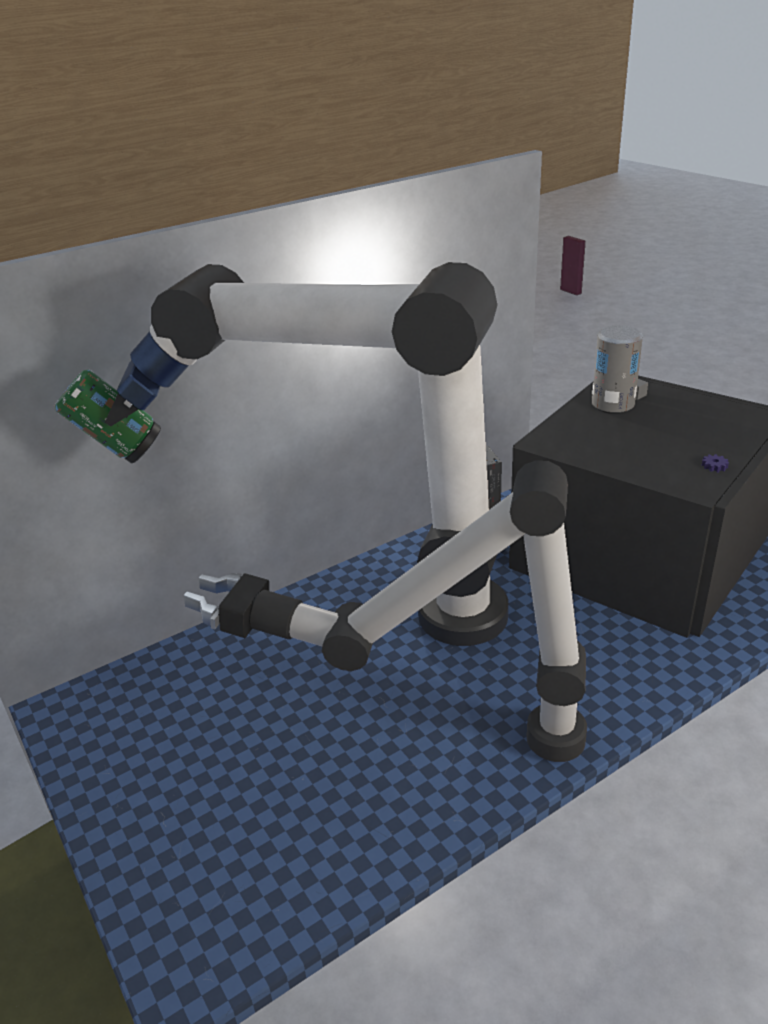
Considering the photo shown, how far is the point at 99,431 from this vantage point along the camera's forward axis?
4.107ft

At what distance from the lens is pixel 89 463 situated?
1453mm

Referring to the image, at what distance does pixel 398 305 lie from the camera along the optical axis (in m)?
1.017

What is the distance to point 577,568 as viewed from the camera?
1285 mm

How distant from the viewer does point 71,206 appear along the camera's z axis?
3.978 m

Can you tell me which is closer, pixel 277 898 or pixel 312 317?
pixel 277 898

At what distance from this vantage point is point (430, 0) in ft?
15.604

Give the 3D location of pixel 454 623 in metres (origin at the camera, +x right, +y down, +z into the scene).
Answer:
(0.101, 0.160, 1.219)

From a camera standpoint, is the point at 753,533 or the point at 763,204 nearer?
the point at 753,533

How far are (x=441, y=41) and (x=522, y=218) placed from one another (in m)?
3.807

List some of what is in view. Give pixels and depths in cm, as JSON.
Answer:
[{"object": "jar", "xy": [93, 413], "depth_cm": 123.7}, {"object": "can", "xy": [616, 369], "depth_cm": 127.9}]

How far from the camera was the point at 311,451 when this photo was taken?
1708 mm

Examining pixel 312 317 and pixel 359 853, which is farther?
pixel 312 317

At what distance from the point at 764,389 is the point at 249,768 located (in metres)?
2.859

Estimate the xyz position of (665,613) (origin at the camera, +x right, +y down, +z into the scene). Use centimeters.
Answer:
(40.5, 14.6, 122.1)

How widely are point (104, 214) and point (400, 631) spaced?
3.531 meters

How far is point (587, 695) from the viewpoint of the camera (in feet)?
3.729

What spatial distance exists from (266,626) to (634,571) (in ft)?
1.783
